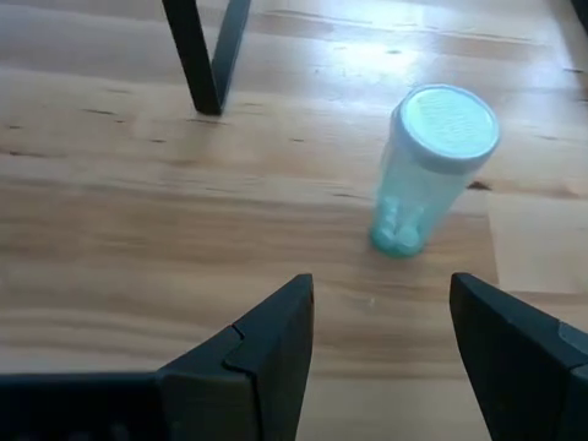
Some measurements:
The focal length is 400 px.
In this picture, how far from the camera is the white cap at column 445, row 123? 102 mm.
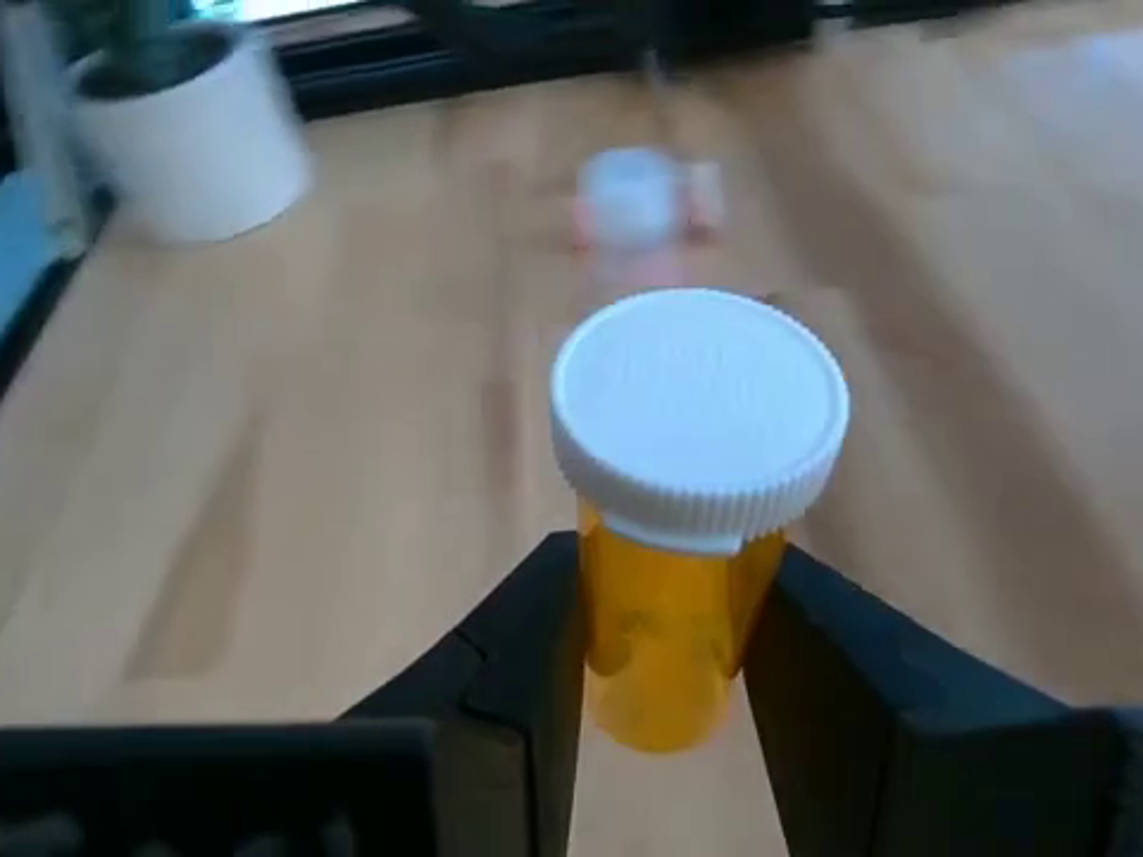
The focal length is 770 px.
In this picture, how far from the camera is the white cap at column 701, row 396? 70 mm.
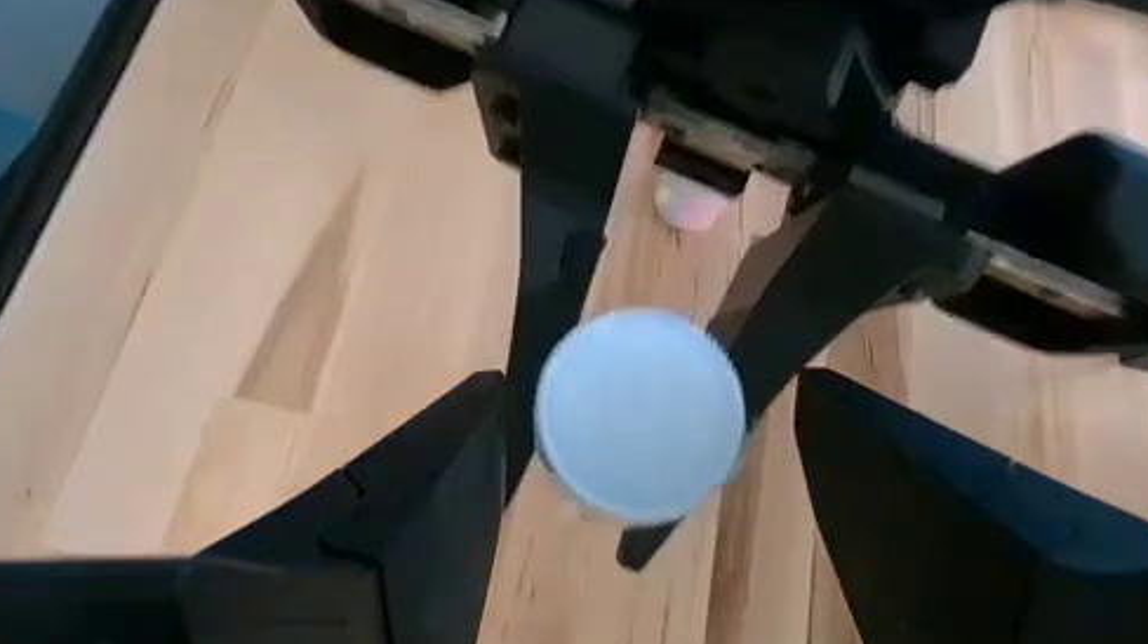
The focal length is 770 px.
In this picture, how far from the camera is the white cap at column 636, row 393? 97 mm.
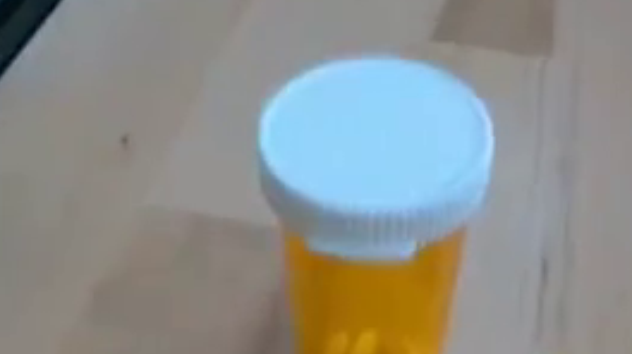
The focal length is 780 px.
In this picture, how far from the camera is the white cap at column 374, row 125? 87 mm.
